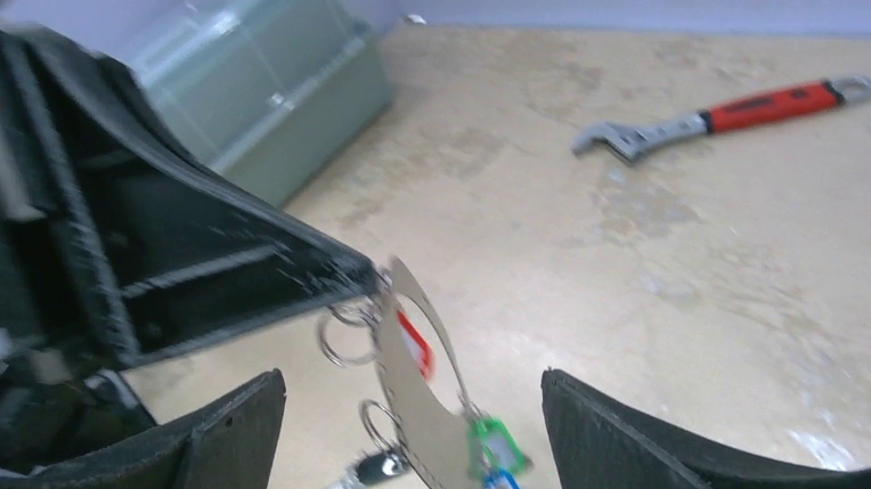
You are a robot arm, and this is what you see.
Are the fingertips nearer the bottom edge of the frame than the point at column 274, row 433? No.
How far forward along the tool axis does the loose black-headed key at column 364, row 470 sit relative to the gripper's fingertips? Roughly 7.8 centimeters.
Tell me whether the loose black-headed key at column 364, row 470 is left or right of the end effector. Pretty sure it's left.
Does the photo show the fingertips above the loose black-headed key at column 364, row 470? Yes.
